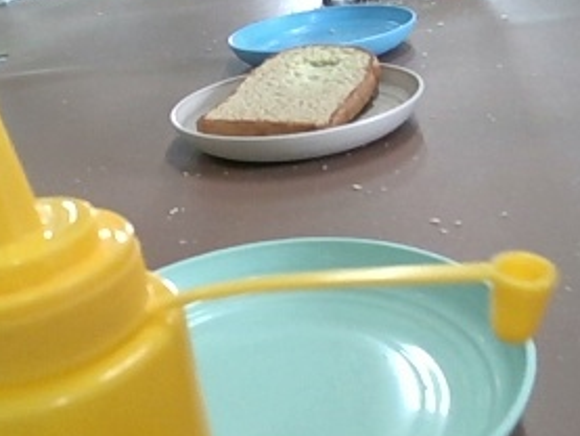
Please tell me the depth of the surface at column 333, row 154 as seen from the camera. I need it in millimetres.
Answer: 581
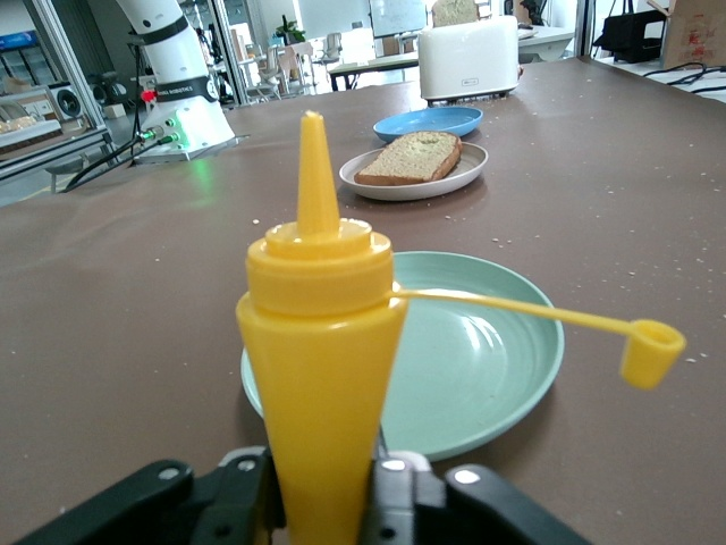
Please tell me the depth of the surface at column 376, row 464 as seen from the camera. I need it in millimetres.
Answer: 117
